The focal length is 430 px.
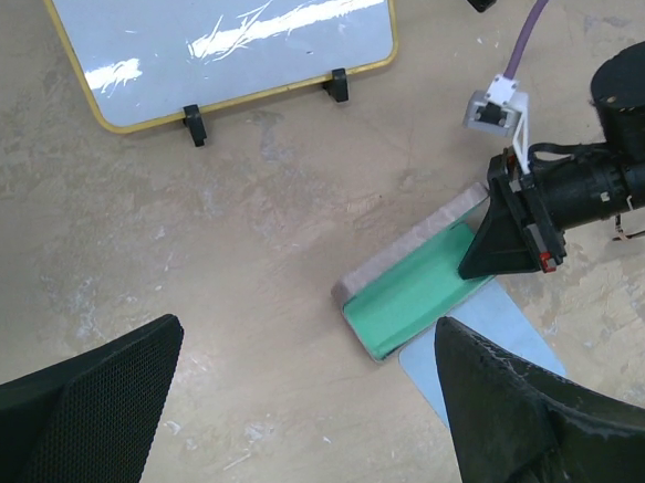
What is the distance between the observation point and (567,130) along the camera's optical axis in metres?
0.499

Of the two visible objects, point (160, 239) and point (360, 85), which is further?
point (360, 85)

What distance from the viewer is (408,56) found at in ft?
1.591

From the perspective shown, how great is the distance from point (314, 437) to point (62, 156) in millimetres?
353

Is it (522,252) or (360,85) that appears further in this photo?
(360,85)

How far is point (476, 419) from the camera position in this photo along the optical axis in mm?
107

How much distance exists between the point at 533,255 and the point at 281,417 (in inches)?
10.48

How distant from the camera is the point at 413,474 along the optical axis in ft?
1.309

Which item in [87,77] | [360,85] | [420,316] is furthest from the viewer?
[360,85]

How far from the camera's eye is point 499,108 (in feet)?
1.075

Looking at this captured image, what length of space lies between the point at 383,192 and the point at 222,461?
0.299 meters

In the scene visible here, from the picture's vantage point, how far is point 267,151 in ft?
1.441

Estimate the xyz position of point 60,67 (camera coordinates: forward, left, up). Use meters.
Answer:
(0.424, 0.254, 0.168)

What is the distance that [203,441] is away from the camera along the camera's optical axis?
378mm

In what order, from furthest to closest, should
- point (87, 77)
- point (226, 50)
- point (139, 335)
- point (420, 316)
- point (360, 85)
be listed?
point (360, 85), point (420, 316), point (226, 50), point (87, 77), point (139, 335)

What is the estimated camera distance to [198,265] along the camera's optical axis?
40.7 centimetres

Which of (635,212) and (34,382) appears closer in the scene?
(34,382)

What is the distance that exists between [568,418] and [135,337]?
0.103 metres

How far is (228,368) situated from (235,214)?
145 millimetres

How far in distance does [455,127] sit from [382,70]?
0.336 ft

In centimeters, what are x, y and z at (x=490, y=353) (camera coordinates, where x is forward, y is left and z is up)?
(10.6, -4.2, -2.8)

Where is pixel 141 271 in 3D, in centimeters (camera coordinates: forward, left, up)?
(39.9, 16.7, -2.8)

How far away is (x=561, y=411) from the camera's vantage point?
71 mm
